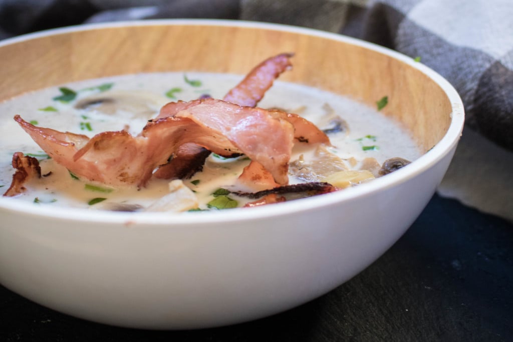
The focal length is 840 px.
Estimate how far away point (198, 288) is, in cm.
19.8
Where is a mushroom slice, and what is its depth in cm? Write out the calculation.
Location: (123, 103)
Opposite edges: (77, 102), (163, 103)
Size in the image = sqrt((163 - 77)^2 + (103 - 102)^2) = 86 px
Actual size: about 3.2 cm
Distance = focal length * actual size / size in the image = 840 * 3.2 / 86 = 31.3 cm
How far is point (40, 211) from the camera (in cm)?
18.9
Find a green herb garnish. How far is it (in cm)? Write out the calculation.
Location: (100, 87)
Opposite edges: (82, 90), (113, 84)
Size in the image = sqrt((113 - 82)^2 + (90 - 84)^2) = 32 px
Actual size: about 1.3 cm
Distance = focal length * actual size / size in the image = 840 * 1.3 / 32 = 34.1 cm
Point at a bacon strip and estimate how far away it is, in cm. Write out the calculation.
Location: (169, 137)
Opposite edges: (43, 149), (292, 133)
Size in the image = sqrt((292 - 43)^2 + (149 - 133)^2) = 250 px
Actual size: about 6.9 cm
Distance = focal length * actual size / size in the image = 840 * 6.9 / 250 = 23.2 cm
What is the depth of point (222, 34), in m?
0.357
